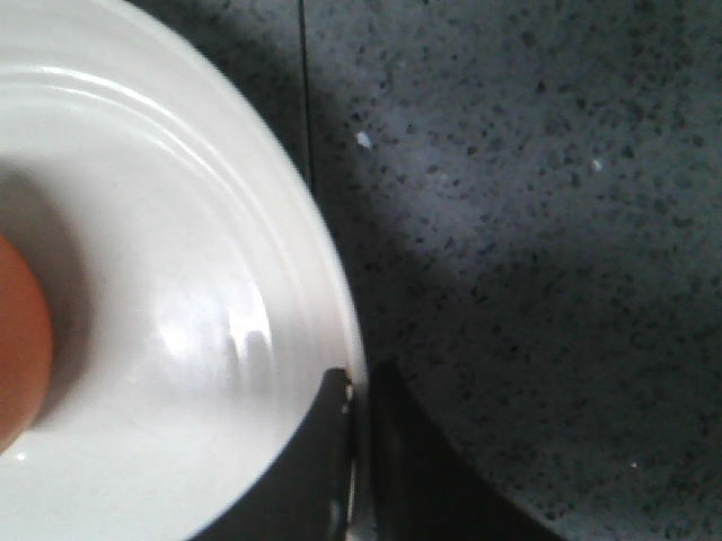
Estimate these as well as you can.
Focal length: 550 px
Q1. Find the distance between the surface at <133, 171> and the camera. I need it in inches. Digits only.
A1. 5.4

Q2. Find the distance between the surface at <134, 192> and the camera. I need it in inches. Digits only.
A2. 5.4

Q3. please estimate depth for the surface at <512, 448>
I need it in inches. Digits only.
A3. 5.3

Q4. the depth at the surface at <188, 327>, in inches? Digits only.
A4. 5.5

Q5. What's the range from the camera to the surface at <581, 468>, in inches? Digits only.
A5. 5.2

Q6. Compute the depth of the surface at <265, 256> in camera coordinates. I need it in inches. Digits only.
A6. 5.1

